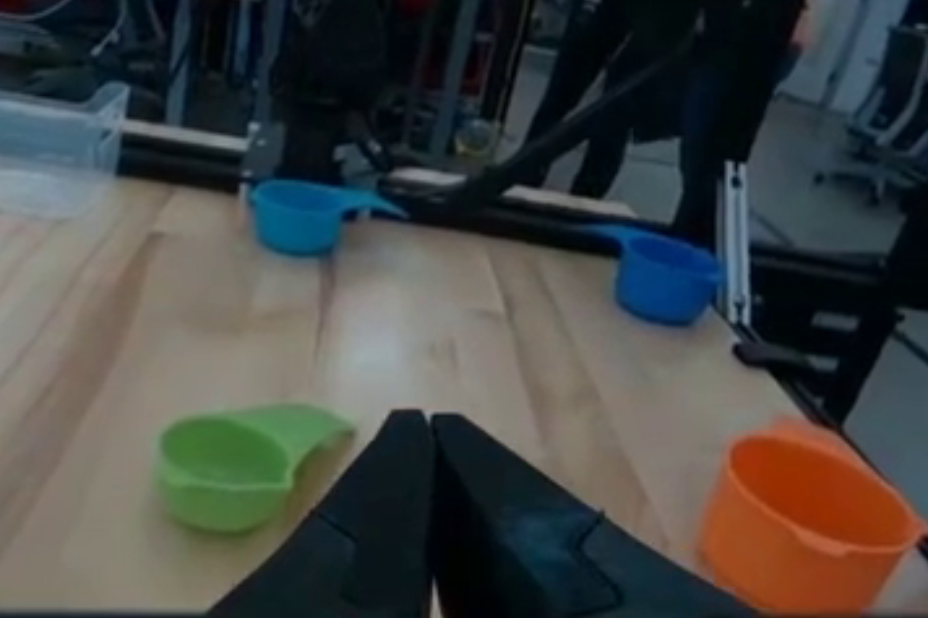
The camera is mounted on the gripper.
> Quick one: lateral offset from the jaws to the green cup? Report lengths in centimeters.
Best guess: 7.1 centimetres left.
> What is the forward (approach-axis) distance from the jaw tips to the green cup? Report lengths in centimeters.
24.6 centimetres.
